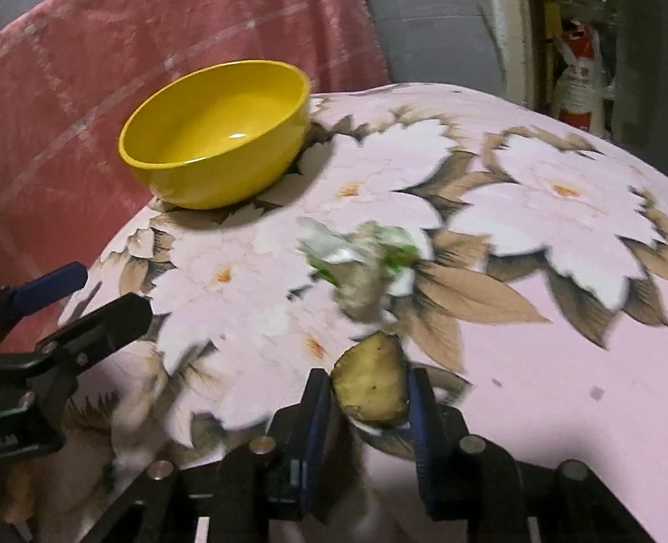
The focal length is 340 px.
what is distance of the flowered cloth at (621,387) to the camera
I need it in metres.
0.090 m.

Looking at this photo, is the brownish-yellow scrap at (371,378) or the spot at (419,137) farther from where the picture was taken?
The spot at (419,137).

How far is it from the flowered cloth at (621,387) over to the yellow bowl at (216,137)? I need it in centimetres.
32.2 cm.

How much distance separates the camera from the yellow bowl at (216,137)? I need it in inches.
10.6 in.

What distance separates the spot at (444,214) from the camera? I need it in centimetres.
16.6 cm.

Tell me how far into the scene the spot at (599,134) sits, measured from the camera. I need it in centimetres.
103.2 cm.

